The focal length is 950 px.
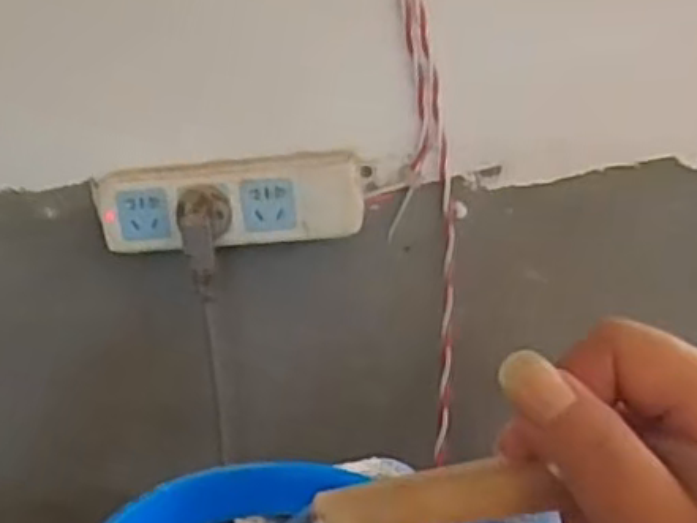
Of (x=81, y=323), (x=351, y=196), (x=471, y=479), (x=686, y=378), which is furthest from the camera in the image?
(x=81, y=323)

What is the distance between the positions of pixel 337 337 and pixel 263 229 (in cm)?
9.3

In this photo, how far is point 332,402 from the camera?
0.651 m

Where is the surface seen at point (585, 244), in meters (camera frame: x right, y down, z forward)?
(0.152, -0.011, 0.629)

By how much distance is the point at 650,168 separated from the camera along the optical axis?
24.16 inches

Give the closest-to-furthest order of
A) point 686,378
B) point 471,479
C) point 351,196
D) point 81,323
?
1. point 686,378
2. point 471,479
3. point 351,196
4. point 81,323

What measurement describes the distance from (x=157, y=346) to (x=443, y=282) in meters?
0.221

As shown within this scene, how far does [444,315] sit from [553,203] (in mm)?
101

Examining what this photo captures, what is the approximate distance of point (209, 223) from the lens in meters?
0.587

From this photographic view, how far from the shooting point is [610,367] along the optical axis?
25.5cm

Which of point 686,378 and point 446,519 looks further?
point 446,519

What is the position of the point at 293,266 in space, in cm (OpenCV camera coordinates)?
(-3.8, 0.3, 64.0)

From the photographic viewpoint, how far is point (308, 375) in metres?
0.652

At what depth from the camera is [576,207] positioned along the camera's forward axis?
2.048ft

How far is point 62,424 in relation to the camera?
0.704m

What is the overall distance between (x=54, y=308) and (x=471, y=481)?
47.3 centimetres

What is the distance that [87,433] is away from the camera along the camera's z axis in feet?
2.321

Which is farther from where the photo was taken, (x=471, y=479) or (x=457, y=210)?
(x=457, y=210)

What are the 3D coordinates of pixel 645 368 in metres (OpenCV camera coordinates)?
(0.076, 0.028, 0.252)

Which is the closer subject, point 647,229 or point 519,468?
point 519,468

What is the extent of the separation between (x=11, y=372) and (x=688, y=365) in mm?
554

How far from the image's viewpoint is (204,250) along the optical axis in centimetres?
58.8

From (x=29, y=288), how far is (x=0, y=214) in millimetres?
58
